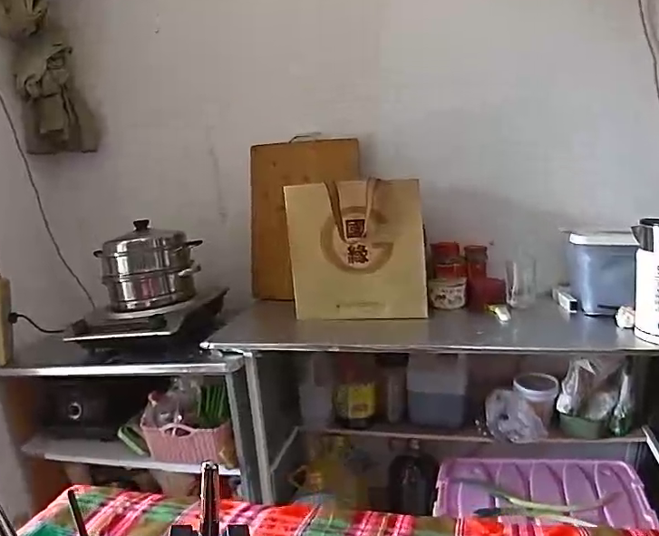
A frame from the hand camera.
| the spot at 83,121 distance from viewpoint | 1612 millimetres |
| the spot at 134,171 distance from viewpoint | 1640 millimetres |
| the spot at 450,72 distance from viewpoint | 1431 millimetres |
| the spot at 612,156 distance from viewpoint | 1368 millimetres |
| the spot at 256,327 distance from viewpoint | 1273 millimetres |
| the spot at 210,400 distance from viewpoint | 1253 millimetres |
